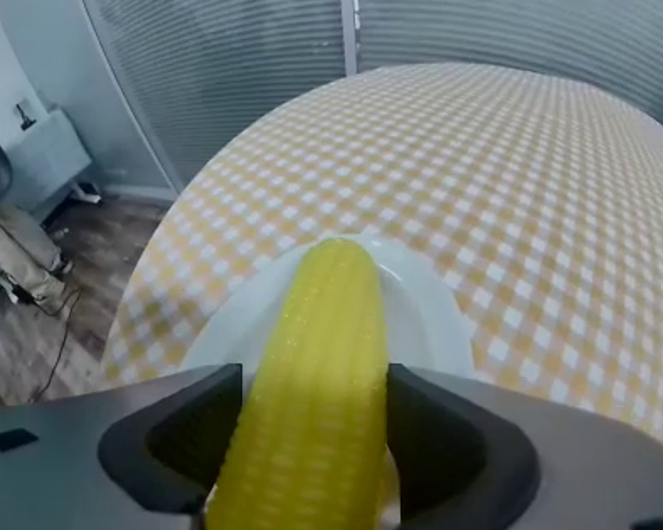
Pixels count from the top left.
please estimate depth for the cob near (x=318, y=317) The camera is 4.0 in from the cob near (x=318, y=317).
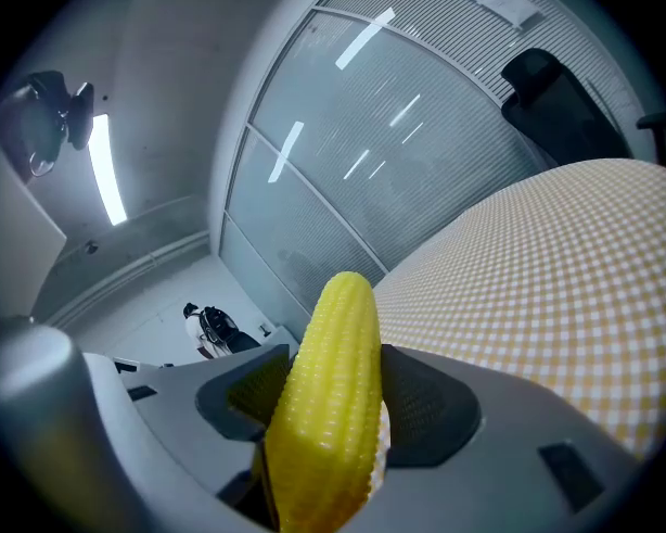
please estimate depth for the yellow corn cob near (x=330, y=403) The camera is 2.4 in from the yellow corn cob near (x=330, y=403).
